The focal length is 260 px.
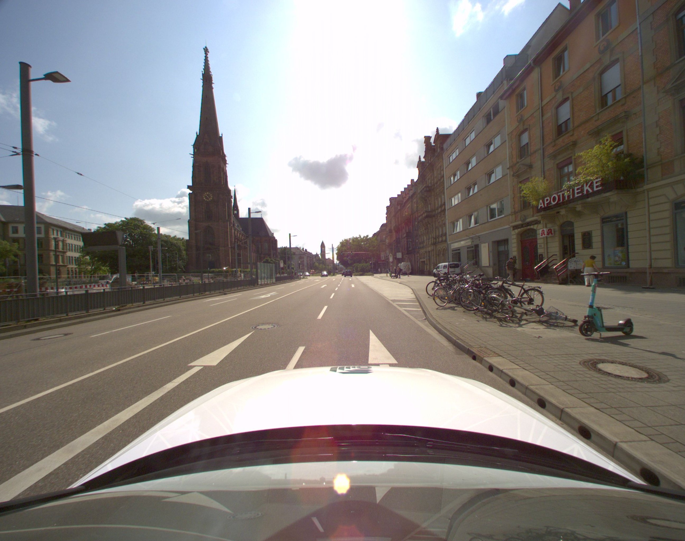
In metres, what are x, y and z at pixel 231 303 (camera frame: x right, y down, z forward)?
(-6.10, 1.78, 13.47)

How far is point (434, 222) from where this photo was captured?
39.1 metres

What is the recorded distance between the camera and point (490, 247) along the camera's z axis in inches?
966

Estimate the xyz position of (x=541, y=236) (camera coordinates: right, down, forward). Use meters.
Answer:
(13.51, -2.22, 17.87)

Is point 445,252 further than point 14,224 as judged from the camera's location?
No

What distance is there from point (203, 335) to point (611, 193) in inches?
703

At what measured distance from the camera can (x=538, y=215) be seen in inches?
664

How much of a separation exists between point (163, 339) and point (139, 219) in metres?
92.2

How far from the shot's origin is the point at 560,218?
1639 cm

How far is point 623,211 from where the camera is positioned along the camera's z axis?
41.8ft

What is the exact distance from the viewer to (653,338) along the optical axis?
4.61m

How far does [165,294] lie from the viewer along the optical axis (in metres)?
14.8

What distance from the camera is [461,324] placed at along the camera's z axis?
6285 millimetres

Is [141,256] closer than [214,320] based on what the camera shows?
No

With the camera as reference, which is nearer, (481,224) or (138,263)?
(481,224)

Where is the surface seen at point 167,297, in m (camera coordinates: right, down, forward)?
(-10.45, 1.66, 14.91)

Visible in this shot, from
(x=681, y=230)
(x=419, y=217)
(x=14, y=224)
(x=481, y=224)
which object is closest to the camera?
(x=681, y=230)

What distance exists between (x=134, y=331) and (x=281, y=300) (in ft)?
22.5

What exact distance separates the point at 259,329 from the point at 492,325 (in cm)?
587

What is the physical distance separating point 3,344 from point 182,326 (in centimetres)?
415

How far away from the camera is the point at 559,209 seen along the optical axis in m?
15.2

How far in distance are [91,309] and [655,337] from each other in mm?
17229

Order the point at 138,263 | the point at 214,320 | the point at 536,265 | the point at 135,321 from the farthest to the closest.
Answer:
1. the point at 138,263
2. the point at 536,265
3. the point at 135,321
4. the point at 214,320
